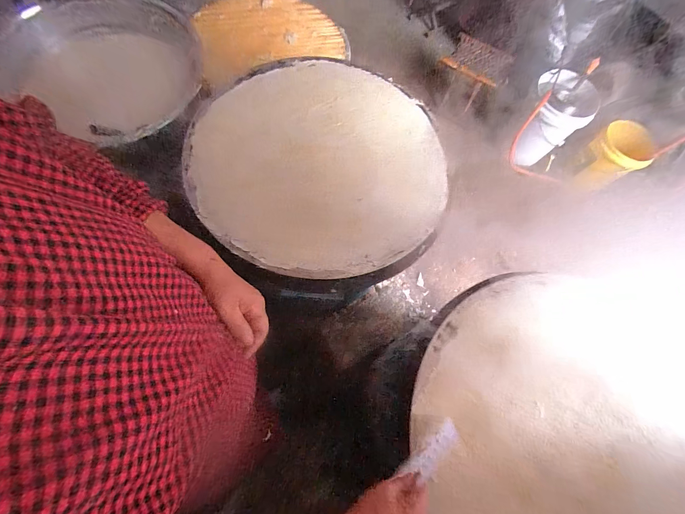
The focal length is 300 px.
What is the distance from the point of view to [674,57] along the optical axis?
4.078 ft

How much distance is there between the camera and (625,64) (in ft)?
4.36

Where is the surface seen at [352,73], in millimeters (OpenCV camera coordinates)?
(26, -490, 793)

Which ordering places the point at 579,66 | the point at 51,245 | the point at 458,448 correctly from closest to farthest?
the point at 51,245 → the point at 458,448 → the point at 579,66

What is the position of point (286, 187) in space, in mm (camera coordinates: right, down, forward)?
(-132, -162, 695)

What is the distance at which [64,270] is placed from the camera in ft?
0.64

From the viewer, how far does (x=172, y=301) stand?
0.921 feet

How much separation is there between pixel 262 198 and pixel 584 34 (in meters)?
1.67

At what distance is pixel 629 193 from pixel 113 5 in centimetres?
227.7

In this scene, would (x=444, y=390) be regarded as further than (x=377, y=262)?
No

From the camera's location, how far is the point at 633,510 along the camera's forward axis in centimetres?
47.0

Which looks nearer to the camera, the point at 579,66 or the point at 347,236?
the point at 347,236

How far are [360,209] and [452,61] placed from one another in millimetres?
1405

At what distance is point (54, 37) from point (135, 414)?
1228 millimetres

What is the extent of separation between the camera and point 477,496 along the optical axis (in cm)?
48.1

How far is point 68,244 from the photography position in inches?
8.05

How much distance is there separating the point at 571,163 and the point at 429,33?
1.24m

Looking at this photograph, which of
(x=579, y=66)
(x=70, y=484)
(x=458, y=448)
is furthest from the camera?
(x=579, y=66)

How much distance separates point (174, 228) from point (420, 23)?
93.62 inches

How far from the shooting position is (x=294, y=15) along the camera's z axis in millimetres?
1115

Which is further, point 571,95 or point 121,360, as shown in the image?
point 571,95

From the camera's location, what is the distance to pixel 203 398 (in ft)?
0.88

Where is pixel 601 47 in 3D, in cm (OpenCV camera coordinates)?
(116.3, -94.0, 133.3)
